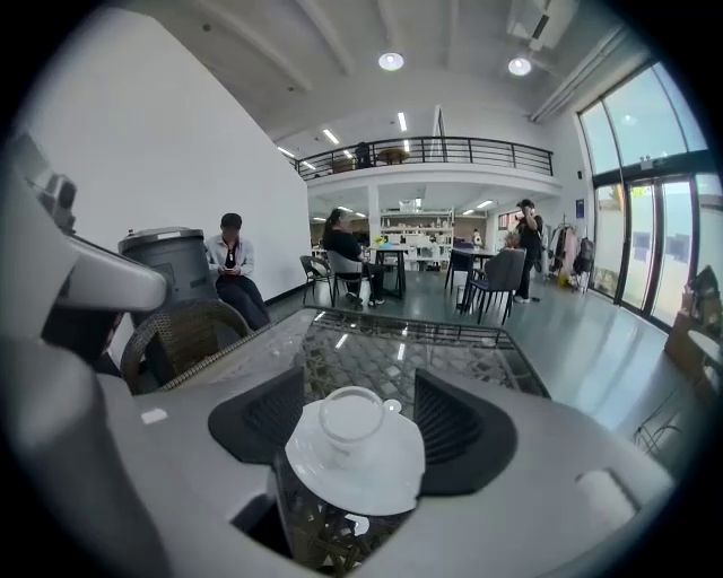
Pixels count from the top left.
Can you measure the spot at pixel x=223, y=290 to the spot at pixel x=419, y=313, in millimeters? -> 1982 millimeters or so.
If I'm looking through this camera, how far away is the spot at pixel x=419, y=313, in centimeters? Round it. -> Maybe 192 centimeters.
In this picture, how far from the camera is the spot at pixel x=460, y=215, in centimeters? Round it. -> Roughly 572 centimeters from the viewpoint.
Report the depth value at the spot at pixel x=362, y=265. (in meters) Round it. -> Roughly 1.80 meters.
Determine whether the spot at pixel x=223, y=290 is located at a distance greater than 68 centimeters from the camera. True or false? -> true
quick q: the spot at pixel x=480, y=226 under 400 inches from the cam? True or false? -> true
